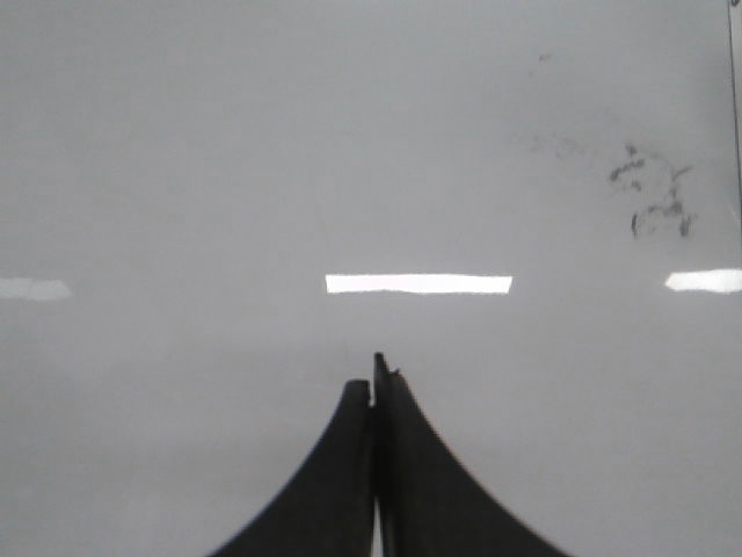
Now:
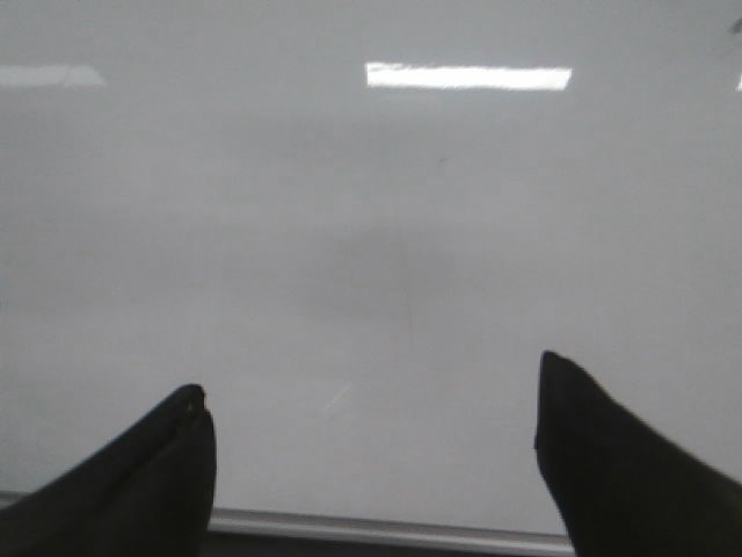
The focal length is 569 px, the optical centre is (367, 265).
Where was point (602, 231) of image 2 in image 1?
[526, 348]
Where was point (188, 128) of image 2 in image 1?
[158, 269]
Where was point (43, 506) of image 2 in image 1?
on the gripper
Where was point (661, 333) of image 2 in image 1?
[594, 443]
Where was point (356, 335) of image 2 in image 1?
hidden
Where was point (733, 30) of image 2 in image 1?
[603, 185]
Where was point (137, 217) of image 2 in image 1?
[100, 352]
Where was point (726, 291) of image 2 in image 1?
[644, 400]
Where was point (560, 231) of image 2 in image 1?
[490, 349]
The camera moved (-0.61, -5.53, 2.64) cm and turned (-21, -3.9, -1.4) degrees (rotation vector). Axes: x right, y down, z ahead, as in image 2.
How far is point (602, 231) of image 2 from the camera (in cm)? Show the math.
Match in image 1: (526, 348)
Lens distortion: small
Corrected for the turn = (526, 348) rotated by (21, 3.9, 1.4) degrees = (572, 141)
Disparity in y = 141 - 231 = -90 px
Pixels from centre = 141 - 265 = -124 px
Depth = (focal length * move down - pixels from centre * move ahead) / disparity = (569 * (-5.53) - (-124) * 2.64) / (-90) = (-3146.57 - (-327.36)) / (-90) = -2819.21 / (-90) = 31.3 cm
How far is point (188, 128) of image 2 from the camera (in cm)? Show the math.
Match in image 1: (158, 269)
Lens distortion: small
Corrected for the turn = (158, 269) rotated by (21, 3.9, 1.4) degrees = (191, 49)
Disparity in y = 49 - 128 = -79 px
Pixels from centre = 49 - 265 = -216 px
Depth = (focal length * move down - pixels from centre * move ahead) / disparity = (569 * (-5.53) - (-216) * 2.64) / (-79) = (-3146.57 - (-570.24)) / (-79) = -2576.33 / (-79) = 32.6 cm
